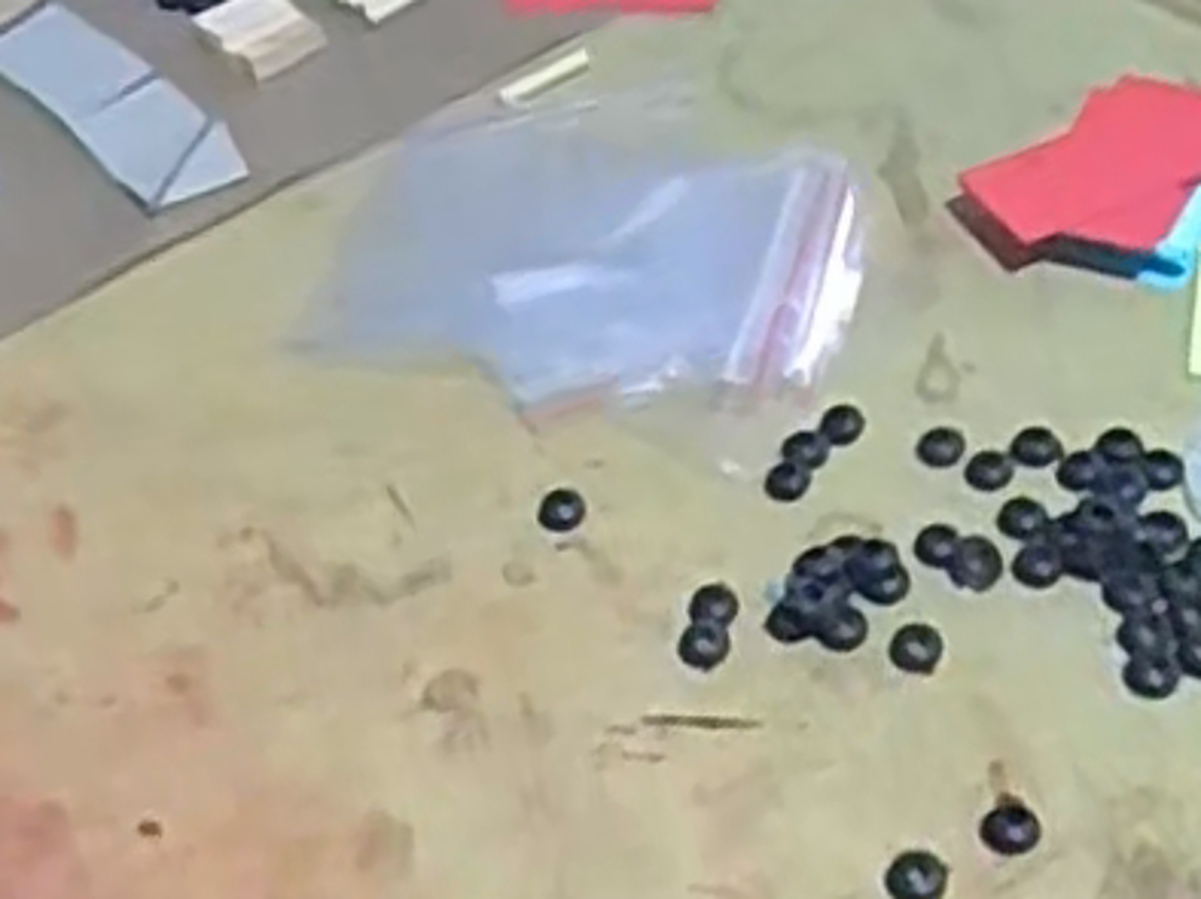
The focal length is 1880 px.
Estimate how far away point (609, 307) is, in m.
0.46
